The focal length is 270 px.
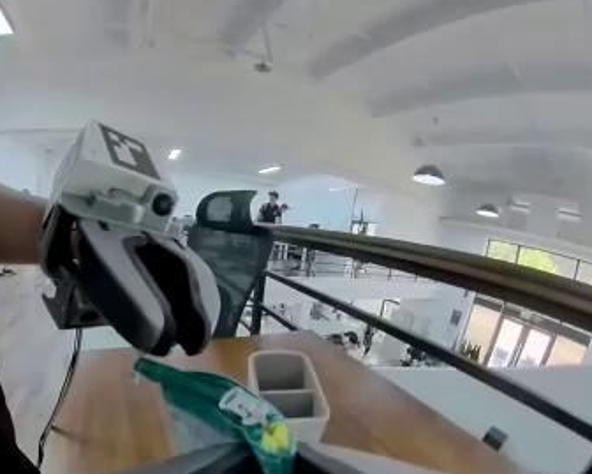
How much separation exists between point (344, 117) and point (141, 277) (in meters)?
5.513

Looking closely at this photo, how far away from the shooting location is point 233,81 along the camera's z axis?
4.098m

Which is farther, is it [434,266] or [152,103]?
[152,103]

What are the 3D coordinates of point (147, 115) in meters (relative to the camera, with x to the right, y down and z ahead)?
(-2.192, -1.963, 3.722)

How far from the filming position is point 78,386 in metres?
0.304

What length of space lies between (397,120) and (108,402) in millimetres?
5989

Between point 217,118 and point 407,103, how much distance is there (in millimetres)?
3213

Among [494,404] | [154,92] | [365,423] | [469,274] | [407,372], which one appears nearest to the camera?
[365,423]

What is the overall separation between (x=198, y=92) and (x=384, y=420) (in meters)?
4.713

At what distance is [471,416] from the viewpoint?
5.090 feet

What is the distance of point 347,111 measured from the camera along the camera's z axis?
197.92 inches

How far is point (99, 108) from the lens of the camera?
10.918 feet

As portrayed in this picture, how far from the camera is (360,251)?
0.791 meters

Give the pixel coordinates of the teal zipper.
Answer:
(203, 388)

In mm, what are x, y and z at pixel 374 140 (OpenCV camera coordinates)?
(1575, -1990, 5424)

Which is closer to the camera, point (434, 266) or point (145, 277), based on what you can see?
point (145, 277)

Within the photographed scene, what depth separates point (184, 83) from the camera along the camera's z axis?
379.2cm

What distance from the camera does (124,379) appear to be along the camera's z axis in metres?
0.356
